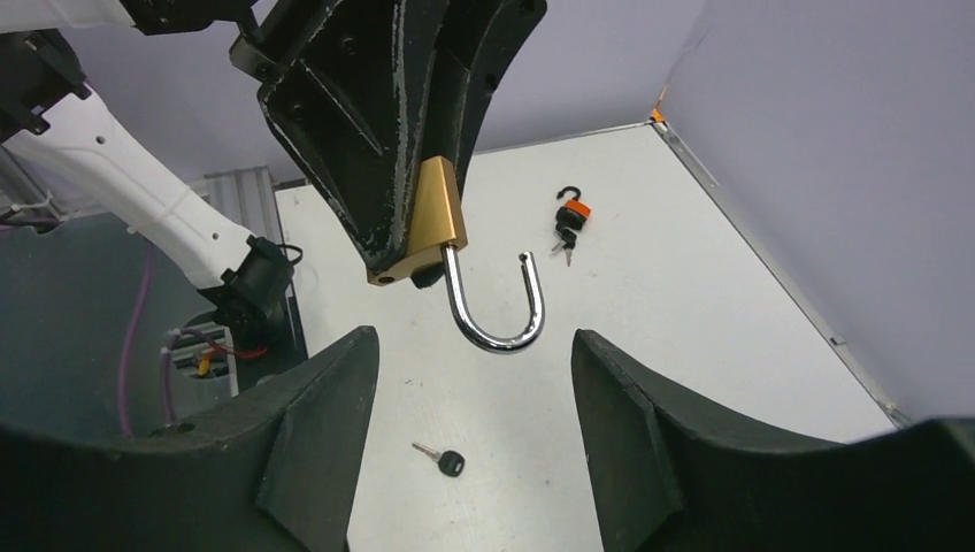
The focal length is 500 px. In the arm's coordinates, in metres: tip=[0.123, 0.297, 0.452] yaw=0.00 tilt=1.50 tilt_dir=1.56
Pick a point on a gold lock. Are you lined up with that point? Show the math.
Gold lock: at (438, 230)
Where the gripper would land if lowered vertically: (473, 336)
Error right in the image ≈ -0.013 m
Error up in the image ≈ 0.025 m
Image right, in the arm's axes = (cos(yaw), sin(yaw)) = (cos(0.00), sin(0.00)) = (1.000, 0.000)
Image up, in the arm's axes = (-sin(yaw), cos(yaw)) = (0.000, 1.000)
Move = error right × image right + error up × image up = -0.013 × (1.000, 0.000) + 0.025 × (0.000, 1.000) = (-0.013, 0.025) m
Target = tip + move = (0.123, 0.297) + (-0.013, 0.025) = (0.110, 0.322) m
Distance to move = √((-0.013)² + 0.025²) = 0.028 m
Lined up (within 0.02 m)? 0.028 ≥ 0.02, so no
